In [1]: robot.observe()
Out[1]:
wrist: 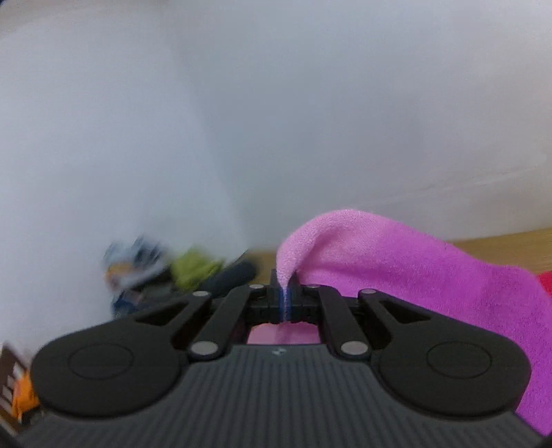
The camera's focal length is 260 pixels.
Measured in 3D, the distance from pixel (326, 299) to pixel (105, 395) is 3 inches.
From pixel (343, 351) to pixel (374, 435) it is 1 inch.
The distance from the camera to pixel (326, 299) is 4 inches.
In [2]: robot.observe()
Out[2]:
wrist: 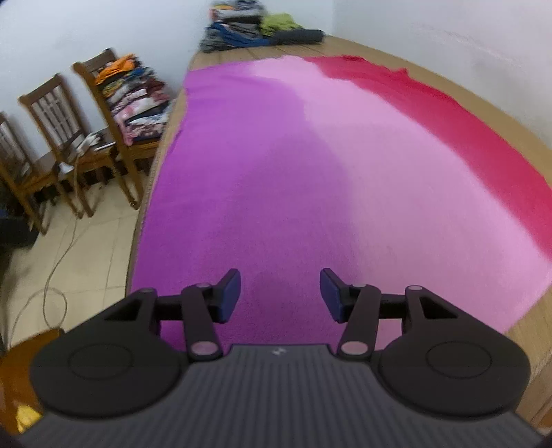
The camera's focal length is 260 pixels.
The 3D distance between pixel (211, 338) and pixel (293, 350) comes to 1 inch.
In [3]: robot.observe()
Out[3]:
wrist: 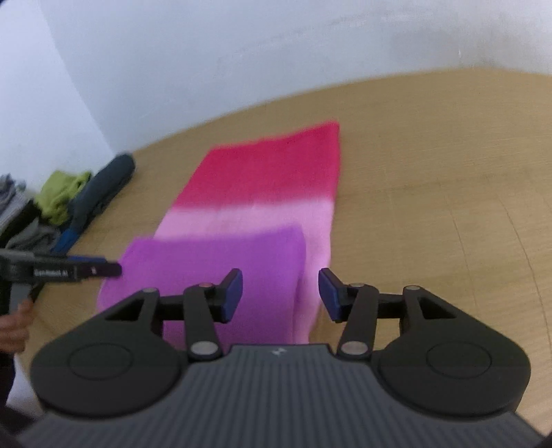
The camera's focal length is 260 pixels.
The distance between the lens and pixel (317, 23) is 17 inches.
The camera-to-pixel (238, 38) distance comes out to 19 inches.
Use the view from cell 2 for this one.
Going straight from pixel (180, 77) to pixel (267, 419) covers 63 inches.
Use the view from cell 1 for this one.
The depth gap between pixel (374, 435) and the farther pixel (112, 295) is 29 inches.
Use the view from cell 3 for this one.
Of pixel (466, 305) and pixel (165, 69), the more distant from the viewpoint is pixel (165, 69).
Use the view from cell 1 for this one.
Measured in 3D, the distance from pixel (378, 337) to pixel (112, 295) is 39 inches.
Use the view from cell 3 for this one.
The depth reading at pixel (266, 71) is 21 inches.
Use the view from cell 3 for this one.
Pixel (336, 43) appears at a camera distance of 18 inches.
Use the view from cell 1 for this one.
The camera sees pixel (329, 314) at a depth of 3 inches.
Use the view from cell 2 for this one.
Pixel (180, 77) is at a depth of 46 inches.
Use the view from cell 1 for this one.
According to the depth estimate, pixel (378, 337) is 3 inches from the camera.
